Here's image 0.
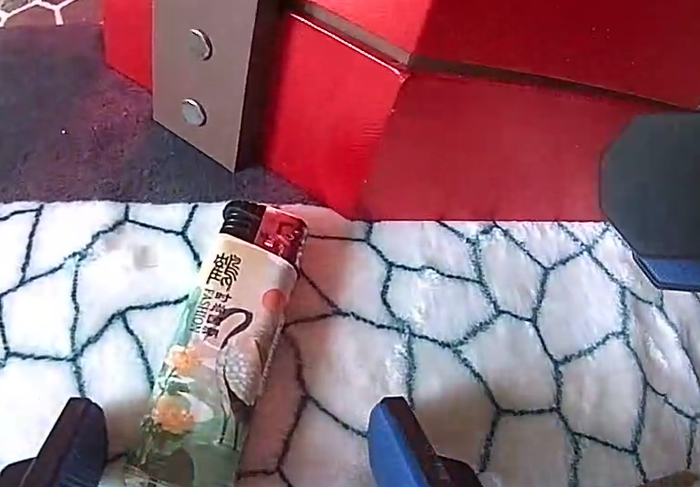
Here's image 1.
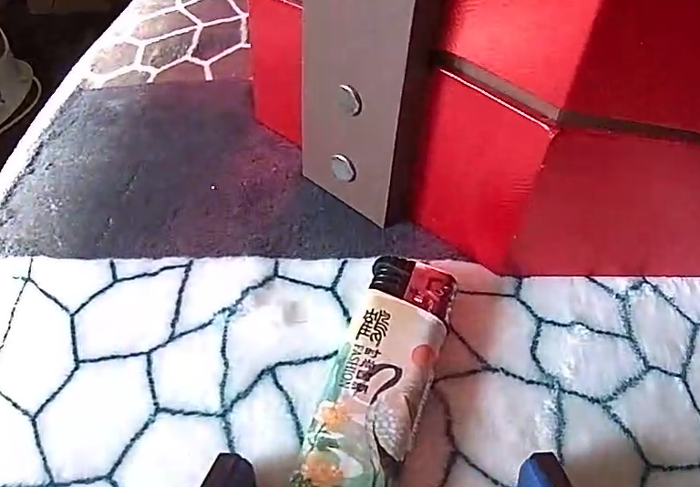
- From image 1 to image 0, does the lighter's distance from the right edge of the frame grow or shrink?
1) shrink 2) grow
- 2
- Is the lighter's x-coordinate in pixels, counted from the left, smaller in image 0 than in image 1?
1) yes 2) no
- 1
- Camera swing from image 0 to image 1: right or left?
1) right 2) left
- 2
